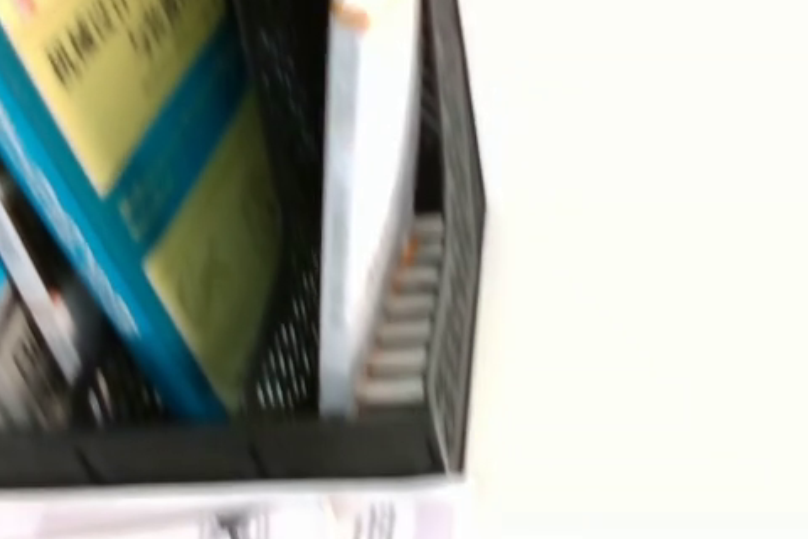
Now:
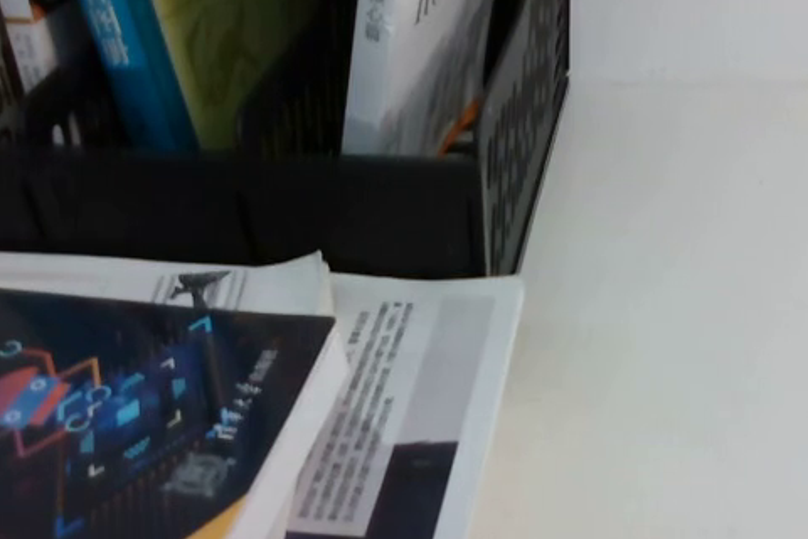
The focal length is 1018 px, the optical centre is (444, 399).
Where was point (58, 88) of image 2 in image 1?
[86, 361]
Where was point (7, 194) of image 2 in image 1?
[65, 457]
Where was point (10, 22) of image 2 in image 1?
[35, 310]
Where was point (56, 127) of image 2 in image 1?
[90, 392]
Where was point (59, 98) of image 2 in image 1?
[89, 368]
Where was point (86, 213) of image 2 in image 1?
[130, 463]
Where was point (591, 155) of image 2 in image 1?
[511, 287]
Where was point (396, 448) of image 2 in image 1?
out of view
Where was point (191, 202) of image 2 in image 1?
[212, 450]
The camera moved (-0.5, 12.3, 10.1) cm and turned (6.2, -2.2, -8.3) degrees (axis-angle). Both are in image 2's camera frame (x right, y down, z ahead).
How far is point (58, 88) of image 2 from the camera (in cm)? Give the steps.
Same point in image 1: (86, 361)
Lens distortion: small
Corrected for the turn = (86, 361) rotated by (-6.2, 2.2, 8.3) degrees = (131, 423)
Disparity in y = 423 − 88 = 335 px
Pixels from centre = 423 − 399 = 24 px
Depth = (focal length × move down − pixels from centre × move ahead) / disparity = (1018 × 12.3 − 24 × 10.1) / 335 = (12521.4 − 242.4) / 335 = 12279 / 335 = 36.7 cm
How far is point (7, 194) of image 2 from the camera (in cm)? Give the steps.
Same point in image 1: (65, 457)
Lens distortion: small
Corrected for the turn = (65, 457) rotated by (-6.2, 2.2, 8.3) degrees = (93, 514)
Disparity in y = 514 − 194 = 320 px
Pixels from centre = 514 − 399 = 115 px
Depth = (focal length × move down − pixels from centre × move ahead) / disparity = (1018 × 12.3 − 115 × 10.1) / 320 = (12521.4 − 1161.5) / 320 = 11359.9 / 320 = 35.5 cm
